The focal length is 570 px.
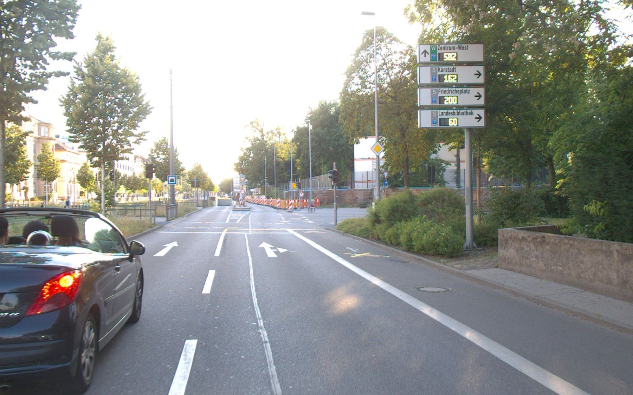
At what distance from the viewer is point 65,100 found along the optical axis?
21.6 m

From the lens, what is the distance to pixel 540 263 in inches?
408

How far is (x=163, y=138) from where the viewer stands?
48063mm

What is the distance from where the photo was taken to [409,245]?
16.0 metres

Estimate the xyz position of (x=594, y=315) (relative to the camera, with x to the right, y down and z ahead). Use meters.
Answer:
(3.61, 1.46, 7.37)

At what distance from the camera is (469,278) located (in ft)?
37.1

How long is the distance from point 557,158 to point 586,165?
976 mm

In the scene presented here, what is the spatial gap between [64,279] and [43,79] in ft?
31.4

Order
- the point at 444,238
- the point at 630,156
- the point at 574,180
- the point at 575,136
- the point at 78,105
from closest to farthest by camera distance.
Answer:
the point at 630,156 → the point at 575,136 → the point at 574,180 → the point at 444,238 → the point at 78,105

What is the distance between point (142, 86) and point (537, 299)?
17586mm

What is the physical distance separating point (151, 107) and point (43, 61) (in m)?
10.1

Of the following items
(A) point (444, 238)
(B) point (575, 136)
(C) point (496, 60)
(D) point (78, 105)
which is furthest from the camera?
(D) point (78, 105)

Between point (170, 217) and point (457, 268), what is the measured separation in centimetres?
2664

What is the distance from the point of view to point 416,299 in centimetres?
873

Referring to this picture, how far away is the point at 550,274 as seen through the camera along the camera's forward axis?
32.9 ft

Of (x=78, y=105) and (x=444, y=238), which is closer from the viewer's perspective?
(x=444, y=238)

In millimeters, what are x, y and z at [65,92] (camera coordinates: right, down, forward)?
(-9713, -3870, 21950)

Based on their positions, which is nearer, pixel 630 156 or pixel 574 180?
pixel 630 156

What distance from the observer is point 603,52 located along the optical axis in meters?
16.8

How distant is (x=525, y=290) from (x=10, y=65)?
1082 cm

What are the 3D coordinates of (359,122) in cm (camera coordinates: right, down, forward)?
(200, -332, 2611)

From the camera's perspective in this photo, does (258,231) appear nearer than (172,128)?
Yes

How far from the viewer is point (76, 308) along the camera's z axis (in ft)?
12.7
